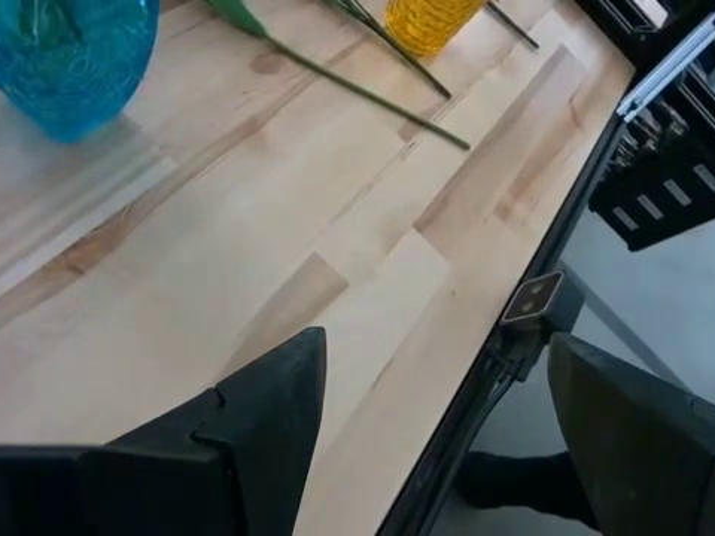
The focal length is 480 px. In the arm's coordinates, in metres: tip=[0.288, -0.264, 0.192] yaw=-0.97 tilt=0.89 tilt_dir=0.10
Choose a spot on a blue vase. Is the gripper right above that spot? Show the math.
Blue vase: pixel (55, 54)
Where the gripper would land: (243, 425)
Gap right in the picture ~ -0.113 m
Gap up in the picture ~ 0.141 m
Picture right, in the arm's axes = (cos(yaw), sin(yaw)) = (cos(-0.97), sin(-0.97)) = (0.565, -0.825)
Picture up, in the arm's axes = (-sin(yaw), cos(yaw)) = (0.825, 0.565)
Move = gap right * picture right + gap up * picture up = -0.113 * (0.565, -0.825) + 0.141 * (0.825, 0.565) = (0.052, 0.173) m
Target = tip + move = (0.288, -0.264) + (0.052, 0.173) = (0.340, -0.091) m
Length of the move = sqrt(0.052**2 + 0.173**2) = 0.181 m
Lined up (within 0.02 m)? 0.181 >= 0.02, so no
